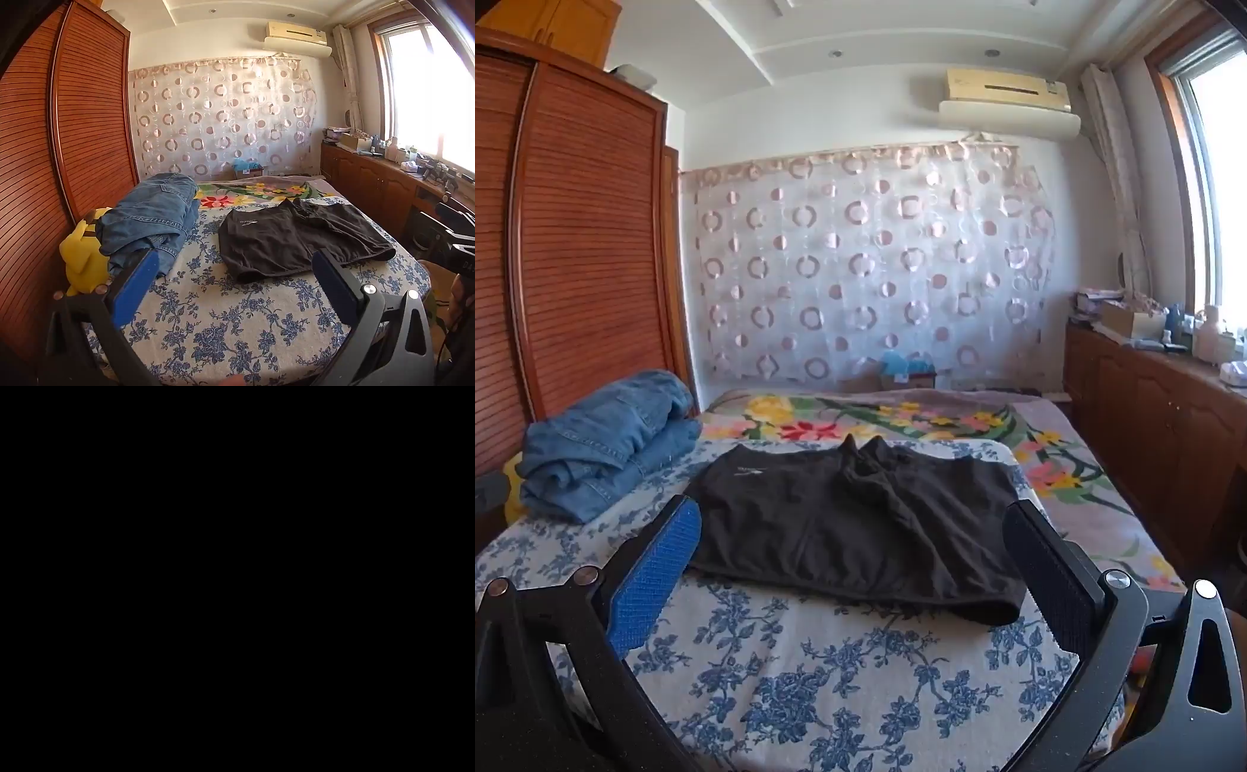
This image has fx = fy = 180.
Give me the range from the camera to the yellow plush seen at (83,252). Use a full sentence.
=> Measured from the camera, the yellow plush seen at (83,252) is 45.3 cm away.
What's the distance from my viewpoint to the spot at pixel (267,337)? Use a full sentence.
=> The spot at pixel (267,337) lies at roughly 19.8 cm from the camera.
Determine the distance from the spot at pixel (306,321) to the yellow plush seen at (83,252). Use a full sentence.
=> The distance of the spot at pixel (306,321) from the yellow plush seen at (83,252) is about 68.6 cm.
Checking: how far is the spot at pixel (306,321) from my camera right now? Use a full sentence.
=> Relative to the camera, the spot at pixel (306,321) sits at a depth of 21.2 cm.
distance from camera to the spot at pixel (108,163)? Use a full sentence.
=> From the viewpoint of this photo, the spot at pixel (108,163) is 88.8 cm away.
